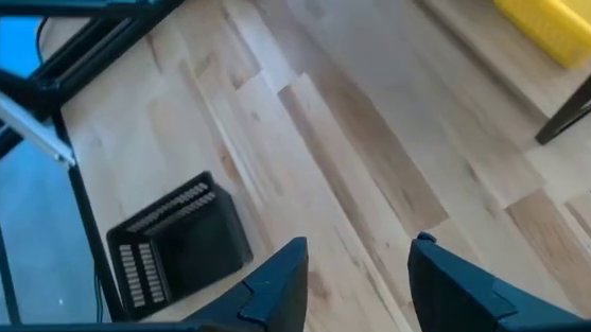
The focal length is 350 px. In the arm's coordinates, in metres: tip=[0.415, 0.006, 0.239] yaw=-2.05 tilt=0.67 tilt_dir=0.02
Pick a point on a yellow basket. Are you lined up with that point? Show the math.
Yellow basket: at (577, 28)
Going straight down, the gripper lands at: (430, 260)
Offset right in the picture ≈ 0.120 m
Offset up in the picture ≈ 0.162 m
Picture right, in the arm's axes = (cos(yaw), sin(yaw)) = (cos(-2.05), sin(-2.05)) = (-0.461, -0.887)
Picture up, in the arm's axes = (-sin(yaw), cos(yaw)) = (0.887, -0.461)
Move = offset right × picture right + offset up × picture up = 0.120 × (-0.461, -0.887) + 0.162 × (0.887, -0.461) = (0.088, -0.181) m
Target = tip + move = (0.415, 0.006) + (0.088, -0.181) = (0.503, -0.175) m
Length of the move = √(0.088² + (-0.181)²) = 0.201 m
Lined up (within 0.02 m)? 0.201 ≥ 0.02, so no
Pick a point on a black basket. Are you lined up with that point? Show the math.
Black basket: at (178, 245)
Going straight down, the gripper lands at: (430, 260)
Offset right in the picture ≈ -0.301 m
Offset up in the picture ≈ 0.020 m
Picture right, in the arm's axes = (cos(yaw), sin(yaw)) = (cos(-2.05), sin(-2.05)) = (-0.461, -0.887)
Picture up, in the arm's axes = (-sin(yaw), cos(yaw)) = (0.887, -0.461)
Move = offset right × picture right + offset up × picture up = -0.301 × (-0.461, -0.887) + 0.020 × (0.887, -0.461) = (0.157, 0.258) m
Target = tip + move = (0.415, 0.006) + (0.157, 0.258) = (0.572, 0.264) m
Length of the move = √(0.157² + 0.258²) = 0.302 m
Lined up (within 0.02 m)? 0.302 ≥ 0.02, so no
